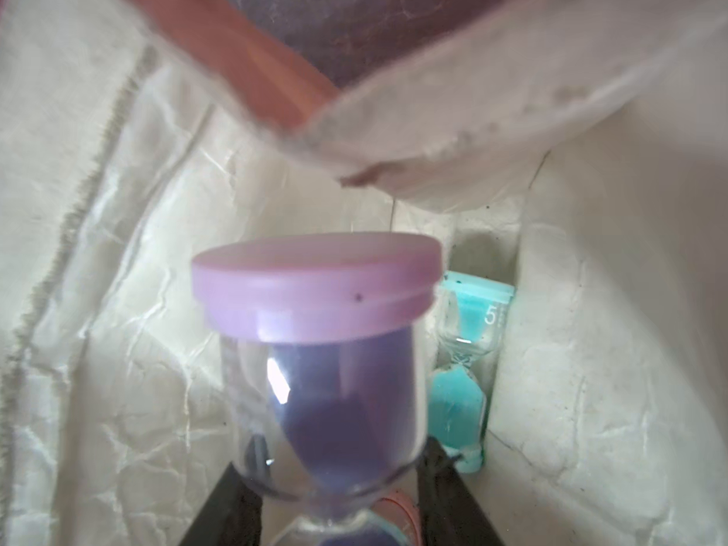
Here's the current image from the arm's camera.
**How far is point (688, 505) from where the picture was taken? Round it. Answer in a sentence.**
Relative to the camera, point (688, 505) sits at a depth of 7 inches.

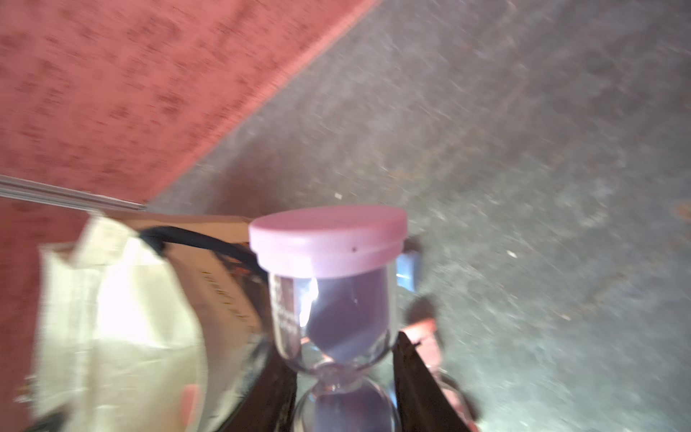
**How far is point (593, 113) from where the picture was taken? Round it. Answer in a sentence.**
Relative to the camera, point (593, 113) sits at a depth of 10 inches.

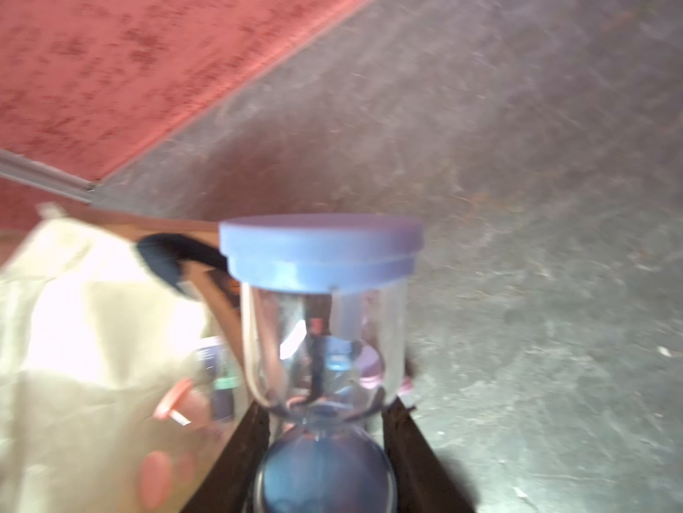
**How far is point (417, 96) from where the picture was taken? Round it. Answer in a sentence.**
Relative to the camera, point (417, 96) sits at a depth of 13 inches.

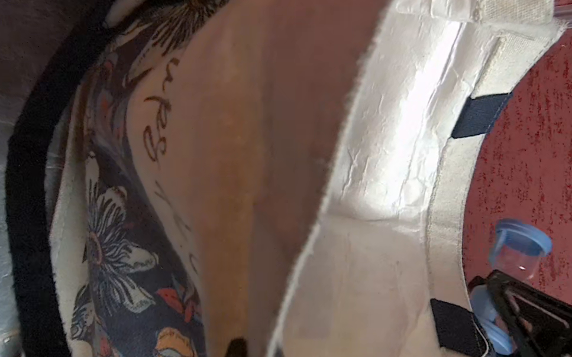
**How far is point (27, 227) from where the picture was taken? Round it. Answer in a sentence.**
Relative to the camera, point (27, 227) sits at a depth of 8 inches.

